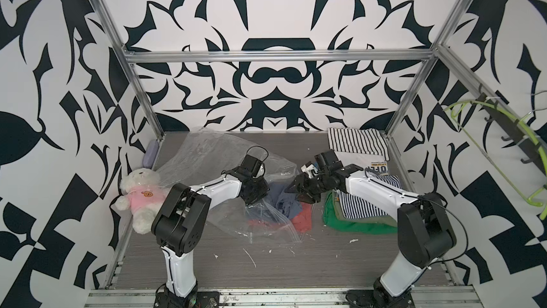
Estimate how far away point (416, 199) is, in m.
0.509
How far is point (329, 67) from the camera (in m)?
1.006
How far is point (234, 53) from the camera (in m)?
0.962
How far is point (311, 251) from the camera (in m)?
0.861
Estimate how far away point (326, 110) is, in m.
1.173
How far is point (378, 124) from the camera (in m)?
1.245
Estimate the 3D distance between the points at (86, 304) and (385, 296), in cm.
89.6
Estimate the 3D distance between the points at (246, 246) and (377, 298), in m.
0.430
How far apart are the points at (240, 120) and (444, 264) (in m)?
1.010
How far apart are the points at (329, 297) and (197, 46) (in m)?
0.999
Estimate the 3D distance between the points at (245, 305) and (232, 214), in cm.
30.1
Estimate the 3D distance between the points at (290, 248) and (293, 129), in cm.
61.6
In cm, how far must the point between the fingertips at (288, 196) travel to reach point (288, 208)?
4.4
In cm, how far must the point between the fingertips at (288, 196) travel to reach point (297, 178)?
8.9
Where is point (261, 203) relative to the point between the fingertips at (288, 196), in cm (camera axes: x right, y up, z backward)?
-9.7, -3.1, -2.5
